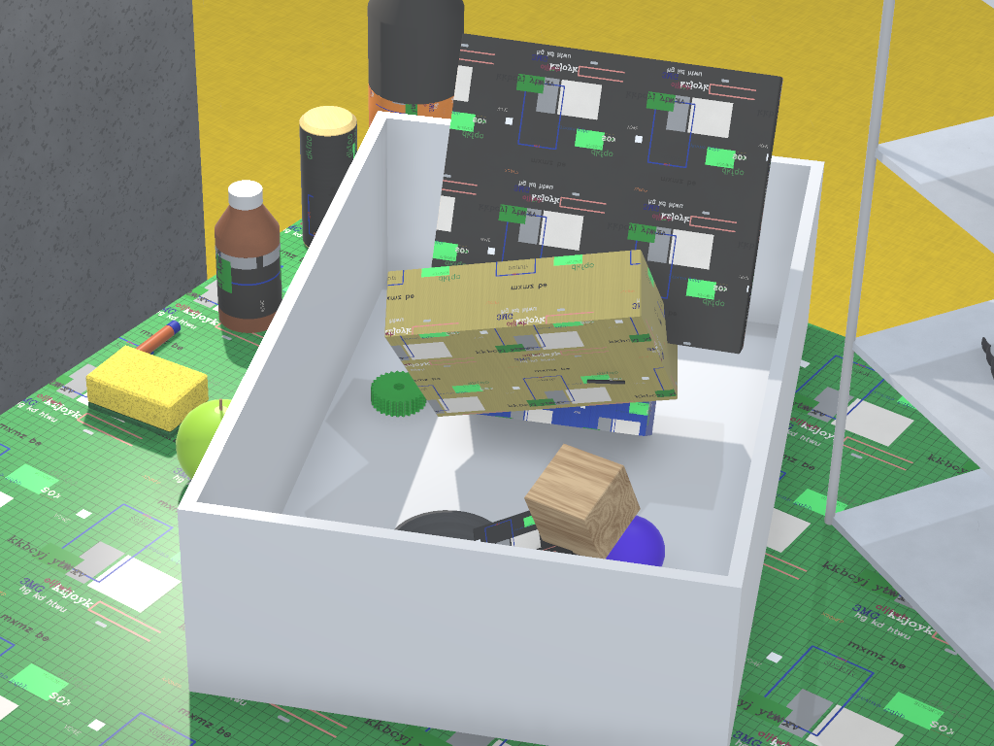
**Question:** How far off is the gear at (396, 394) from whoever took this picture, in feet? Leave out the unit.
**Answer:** 7.2

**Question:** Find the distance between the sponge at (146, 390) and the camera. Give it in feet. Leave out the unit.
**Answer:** 7.1

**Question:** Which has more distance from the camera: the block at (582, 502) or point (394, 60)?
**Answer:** point (394, 60)

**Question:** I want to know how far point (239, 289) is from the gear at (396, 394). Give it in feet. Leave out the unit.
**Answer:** 0.6

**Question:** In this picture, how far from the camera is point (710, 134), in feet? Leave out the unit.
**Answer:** 6.7

